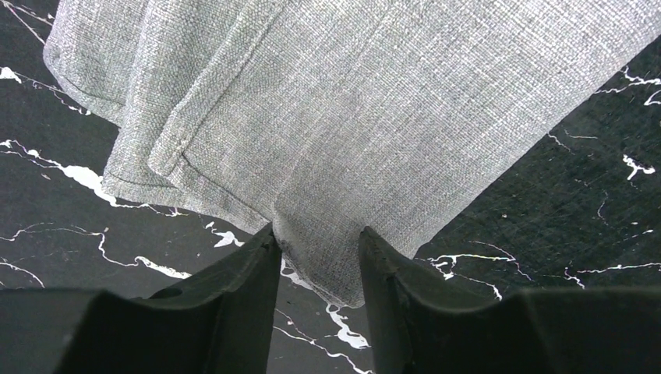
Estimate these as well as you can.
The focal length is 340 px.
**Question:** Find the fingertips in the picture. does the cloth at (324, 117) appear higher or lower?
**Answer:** Higher.

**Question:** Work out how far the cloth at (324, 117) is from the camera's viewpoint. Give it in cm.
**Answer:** 12.8cm.

